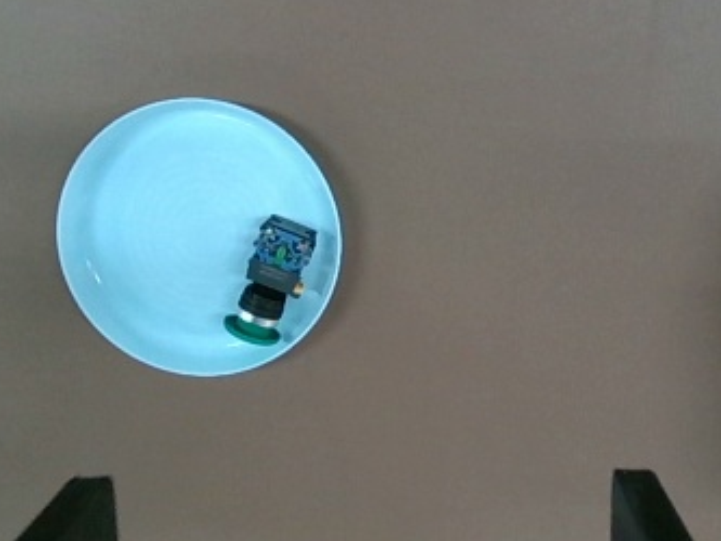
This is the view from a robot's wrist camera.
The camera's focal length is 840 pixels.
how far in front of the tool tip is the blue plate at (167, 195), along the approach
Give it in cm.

38.6 cm

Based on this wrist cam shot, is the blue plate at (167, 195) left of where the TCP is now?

yep

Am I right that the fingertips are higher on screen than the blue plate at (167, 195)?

nope

